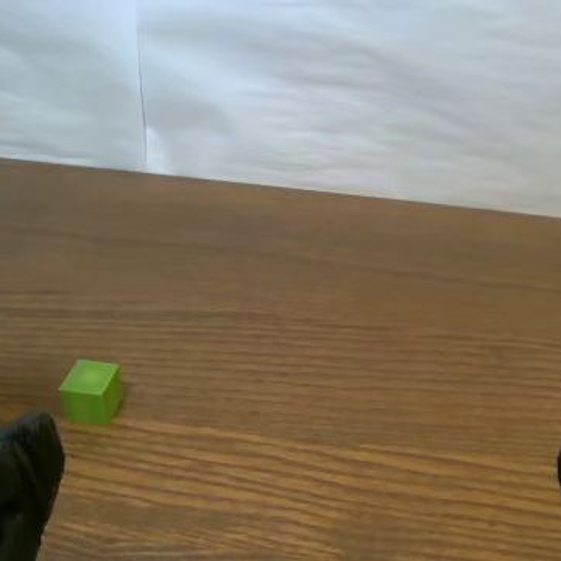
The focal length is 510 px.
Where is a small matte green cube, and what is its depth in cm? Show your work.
Location: (89, 388)
Endpoints: (59, 389), (121, 395)
Size in the image = sqrt((121 - 59)^2 + (395 - 389)^2) = 62 px
Real size ≈ 3.5 cm
Distance from the camera = focal length * real size / size in the image = 510 * 3.5 / 62 = 28.8 cm
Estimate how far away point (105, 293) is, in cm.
41.4
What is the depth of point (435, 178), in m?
0.61
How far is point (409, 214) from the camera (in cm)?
59.2
